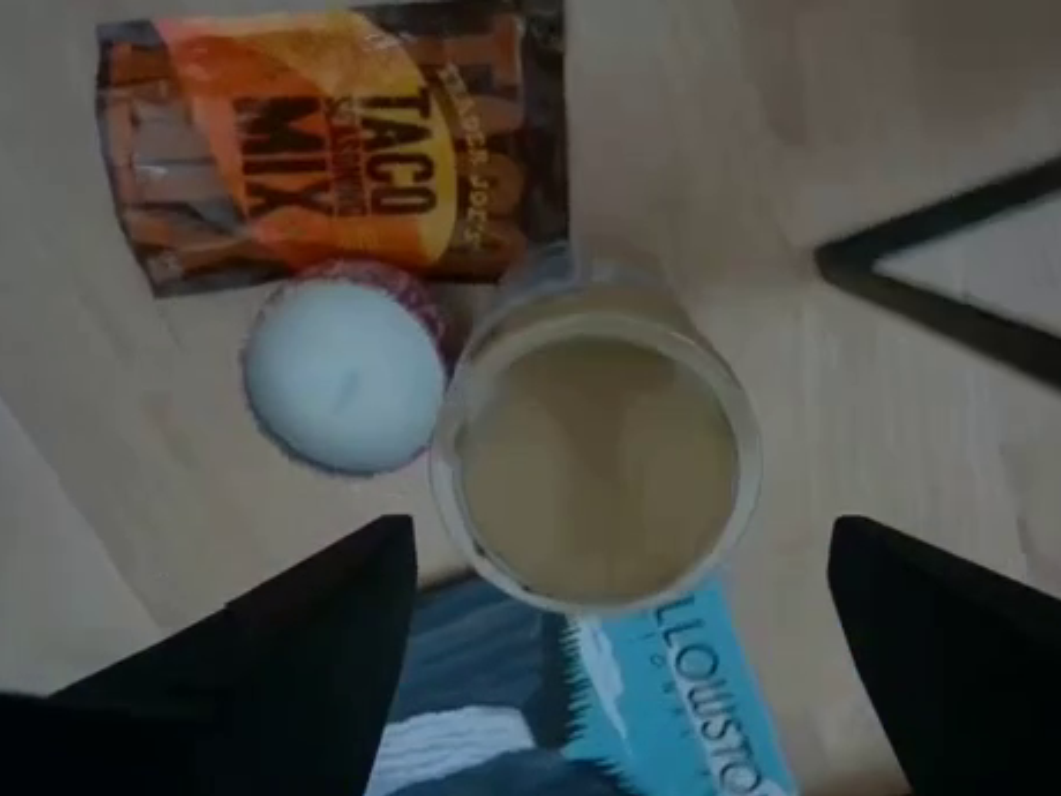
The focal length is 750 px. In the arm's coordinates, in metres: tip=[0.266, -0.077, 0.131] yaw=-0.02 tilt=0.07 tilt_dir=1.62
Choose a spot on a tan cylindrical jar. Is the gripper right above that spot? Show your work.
Tan cylindrical jar: at (600, 462)
Where the gripper would land: (614, 480)
Offset right in the image: about -0.002 m
Offset up in the image: about 0.004 m
Image right, in the arm's axes = (cos(yaw), sin(yaw)) = (cos(-0.02), sin(-0.02)) = (1.000, -0.020)
Image up, in the arm's axes = (-sin(yaw), cos(yaw)) = (0.020, 1.000)
Move = offset right * image right + offset up * image up = -0.002 * (1.000, -0.020) + 0.004 * (0.020, 1.000) = (-0.002, 0.004) m
Goal = tip + move = (0.266, -0.077) + (-0.002, 0.004) = (0.264, -0.073) m
Distance to move = sqrt((-0.002)^2 + 0.004^2) = 0.004 m
Lined up (within 0.02 m)? 0.004 < 0.02, so yes
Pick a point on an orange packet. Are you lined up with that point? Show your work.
Orange packet: at (328, 141)
Where the gripper would land: (614, 480)
Offset right in the image: about -0.074 m
Offset up in the image: about 0.064 m
Image right, in the arm's axes = (cos(yaw), sin(yaw)) = (cos(-0.02), sin(-0.02)) = (1.000, -0.020)
Image up, in the arm's axes = (-sin(yaw), cos(yaw)) = (0.020, 1.000)
Move = offset right * image right + offset up * image up = -0.074 * (1.000, -0.020) + 0.064 * (0.020, 1.000) = (-0.073, 0.065) m
Goal = tip + move = (0.266, -0.077) + (-0.073, 0.065) = (0.193, -0.012) m
Distance to move = sqrt((-0.073)^2 + 0.065^2) = 0.098 m
Lined up (within 0.02 m)? 0.098 >= 0.02, so no
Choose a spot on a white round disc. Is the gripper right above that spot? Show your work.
White round disc: at (347, 368)
Where the gripper would land: (614, 480)
Offset right in the image: about -0.069 m
Offset up in the image: about 0.003 m
Image right, in the arm's axes = (cos(yaw), sin(yaw)) = (cos(-0.02), sin(-0.02)) = (1.000, -0.020)
Image up, in the arm's axes = (-sin(yaw), cos(yaw)) = (0.020, 1.000)
Move = offset right * image right + offset up * image up = -0.069 * (1.000, -0.020) + 0.003 * (0.020, 1.000) = (-0.069, 0.004) m
Goal = tip + move = (0.266, -0.077) + (-0.069, 0.004) = (0.197, -0.073) m
Distance to move = sqrt((-0.069)^2 + 0.004^2) = 0.069 m
Lined up (within 0.02 m)? 0.069 >= 0.02, so no
